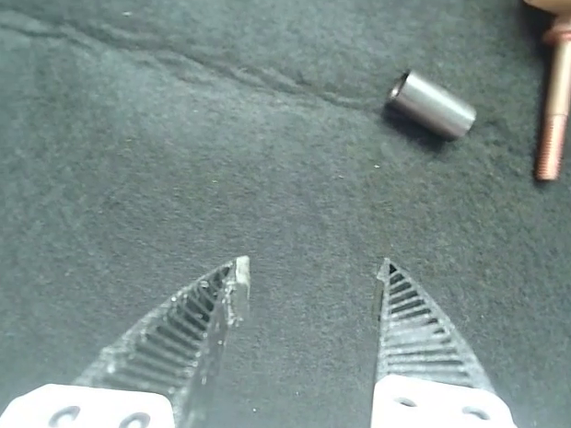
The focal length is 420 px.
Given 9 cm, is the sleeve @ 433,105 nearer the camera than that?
No

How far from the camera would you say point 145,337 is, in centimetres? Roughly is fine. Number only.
9

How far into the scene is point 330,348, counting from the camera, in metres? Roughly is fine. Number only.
0.18

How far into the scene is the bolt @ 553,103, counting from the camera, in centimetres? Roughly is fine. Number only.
19

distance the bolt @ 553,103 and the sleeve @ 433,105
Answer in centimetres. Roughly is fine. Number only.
6

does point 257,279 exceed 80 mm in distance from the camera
Yes

